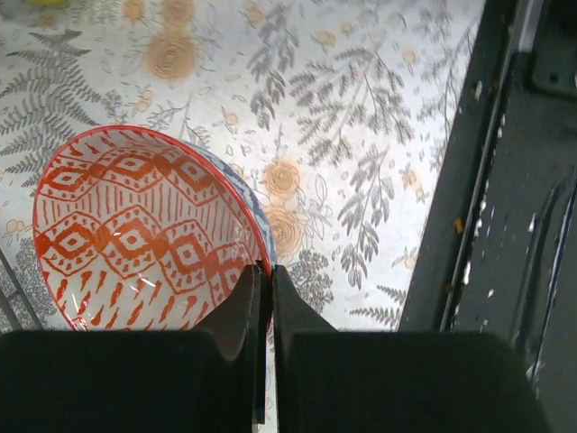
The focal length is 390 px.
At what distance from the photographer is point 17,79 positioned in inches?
12.95

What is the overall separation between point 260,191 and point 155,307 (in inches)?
5.60

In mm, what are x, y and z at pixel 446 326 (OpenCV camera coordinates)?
(116, 81, 287)

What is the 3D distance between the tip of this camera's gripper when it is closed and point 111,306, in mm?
88

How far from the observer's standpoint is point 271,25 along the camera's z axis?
0.319 m

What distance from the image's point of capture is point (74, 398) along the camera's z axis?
0.098ft

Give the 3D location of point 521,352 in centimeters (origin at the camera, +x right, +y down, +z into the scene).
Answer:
(16.6, 9.7, 27.9)

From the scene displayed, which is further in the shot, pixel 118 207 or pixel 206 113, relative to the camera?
pixel 206 113

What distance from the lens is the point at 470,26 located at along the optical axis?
309 millimetres

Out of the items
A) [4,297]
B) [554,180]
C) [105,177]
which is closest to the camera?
[105,177]

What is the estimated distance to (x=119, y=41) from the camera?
326 millimetres

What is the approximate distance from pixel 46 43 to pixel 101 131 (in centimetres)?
26.6

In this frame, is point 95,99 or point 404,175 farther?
point 95,99

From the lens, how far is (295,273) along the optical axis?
0.977 feet

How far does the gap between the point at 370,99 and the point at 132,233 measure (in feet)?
0.692

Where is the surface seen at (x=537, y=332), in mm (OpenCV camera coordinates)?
(178, 83, 280)

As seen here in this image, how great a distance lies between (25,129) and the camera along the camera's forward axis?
324mm

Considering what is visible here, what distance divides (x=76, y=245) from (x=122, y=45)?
0.223 m

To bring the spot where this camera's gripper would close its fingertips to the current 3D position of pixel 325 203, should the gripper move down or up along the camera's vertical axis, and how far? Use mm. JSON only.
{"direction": "up", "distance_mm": 30}

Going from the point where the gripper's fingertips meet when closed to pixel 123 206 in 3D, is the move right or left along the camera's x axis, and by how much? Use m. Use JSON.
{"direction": "left", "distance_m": 0.070}

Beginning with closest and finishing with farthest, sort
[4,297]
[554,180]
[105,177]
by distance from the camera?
[105,177], [554,180], [4,297]

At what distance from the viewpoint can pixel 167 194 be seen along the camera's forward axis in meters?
0.176

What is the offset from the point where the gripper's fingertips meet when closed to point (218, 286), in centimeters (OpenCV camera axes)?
(-2.5, 1.3, 3.2)

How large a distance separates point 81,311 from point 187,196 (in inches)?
2.93

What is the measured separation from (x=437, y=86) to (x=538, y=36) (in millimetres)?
81

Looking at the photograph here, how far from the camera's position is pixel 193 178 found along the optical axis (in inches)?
6.58

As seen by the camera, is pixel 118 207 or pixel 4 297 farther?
pixel 4 297
